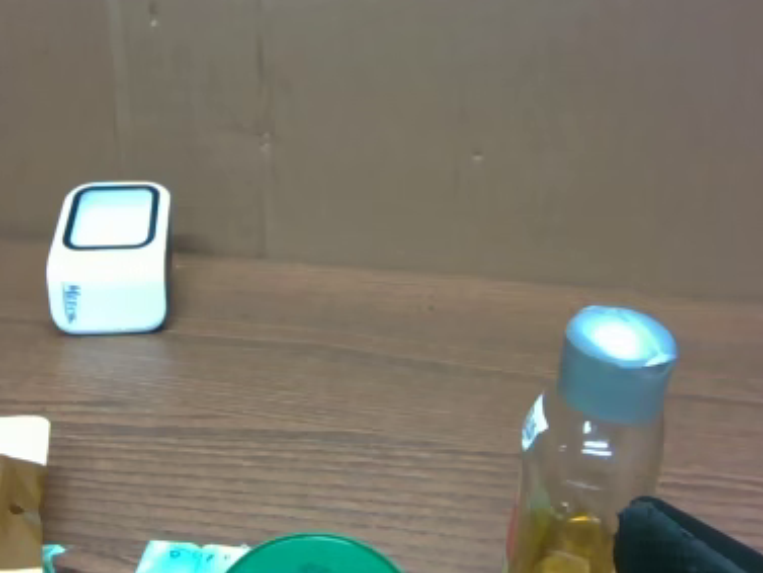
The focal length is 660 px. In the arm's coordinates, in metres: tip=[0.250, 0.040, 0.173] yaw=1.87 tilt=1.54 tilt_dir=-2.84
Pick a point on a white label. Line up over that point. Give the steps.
White label: at (535, 424)
Spot straight below the gripper: below the image
Error right in the image ~ 0.077 m
Error up in the image ~ 0.107 m
Image right, in the arm's axes = (cos(yaw), sin(yaw)) = (cos(1.87), sin(1.87)) = (-0.295, 0.956)
Image up, in the arm's axes = (-sin(yaw), cos(yaw)) = (-0.956, -0.295)
Move = error right * image right + error up * image up = 0.077 * (-0.295, 0.956) + 0.107 * (-0.956, -0.295) = (-0.125, 0.042) m
Goal = tip + move = (0.250, 0.040) + (-0.125, 0.042) = (0.125, 0.082) m
Length of the move = sqrt((-0.125)**2 + 0.042**2) = 0.132 m
Lined up before the move (within 0.02 m)? 0.132 >= 0.02, so no
